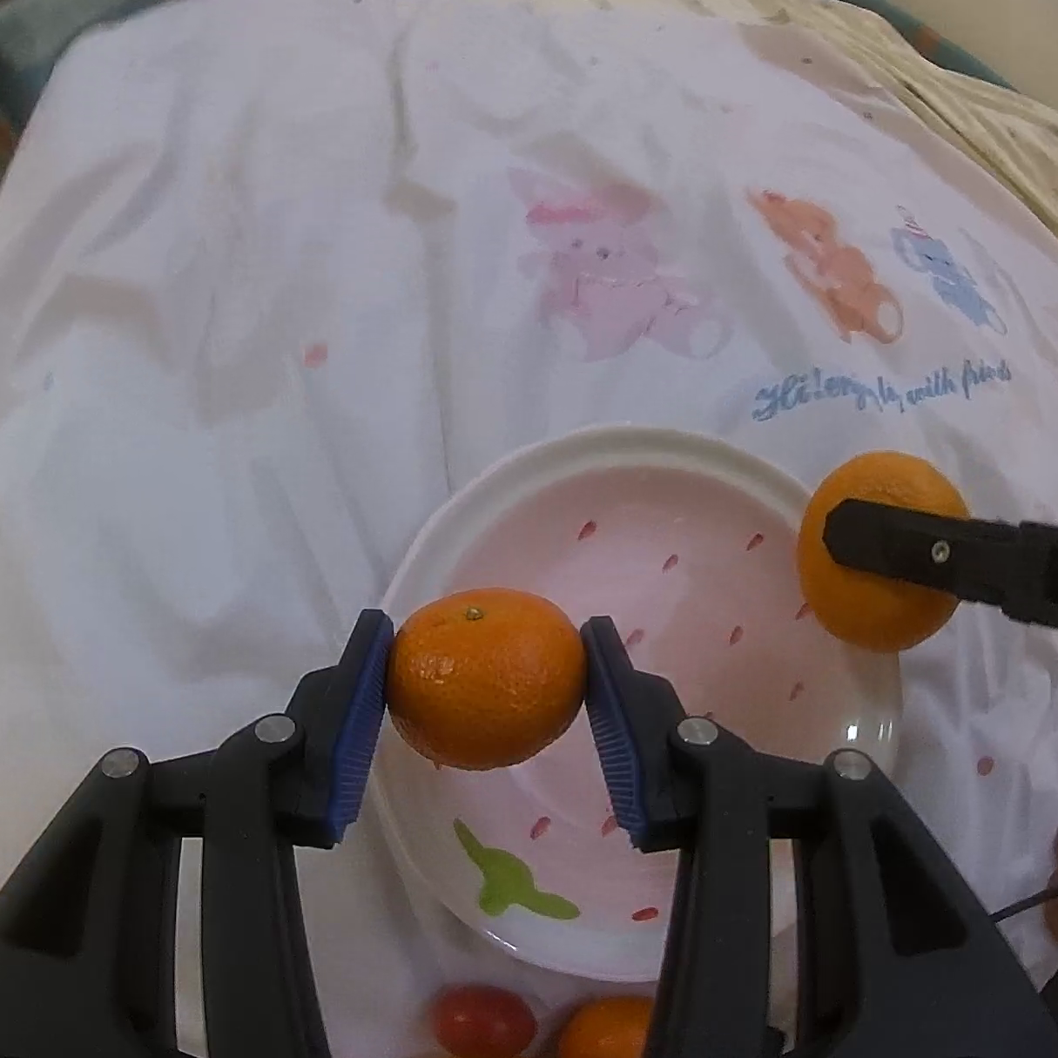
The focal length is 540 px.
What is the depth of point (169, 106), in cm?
24.9
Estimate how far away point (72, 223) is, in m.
0.203
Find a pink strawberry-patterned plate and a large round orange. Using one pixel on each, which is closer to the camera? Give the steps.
Pink strawberry-patterned plate: pixel (666, 533), depth ≈ 20.2 cm
Large round orange: pixel (488, 670), depth ≈ 9.5 cm
Comparison: 9.5 < 20.2
Answer: large round orange
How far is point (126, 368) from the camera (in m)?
0.198
